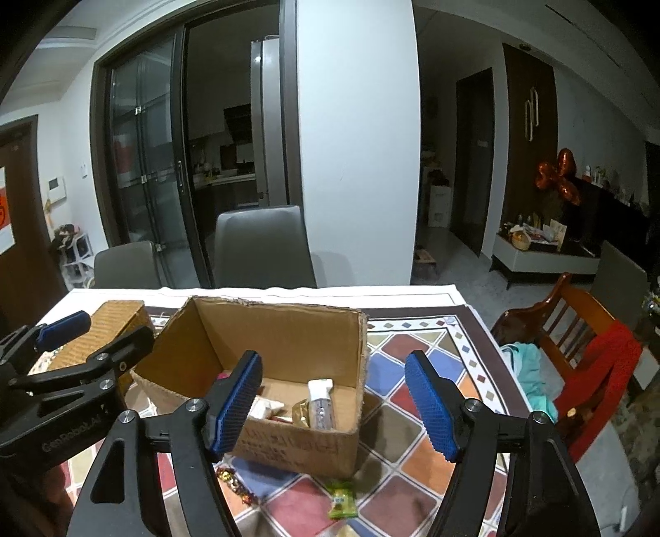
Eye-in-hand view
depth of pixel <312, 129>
1059 millimeters
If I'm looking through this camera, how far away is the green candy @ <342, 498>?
206 millimeters
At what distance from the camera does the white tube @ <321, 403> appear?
311 millimeters
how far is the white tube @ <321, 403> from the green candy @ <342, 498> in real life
133 millimeters
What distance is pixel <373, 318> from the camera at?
511 millimeters
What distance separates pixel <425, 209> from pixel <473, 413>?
3485 millimeters
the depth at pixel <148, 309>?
549 millimeters
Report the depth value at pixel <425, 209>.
3173 millimeters
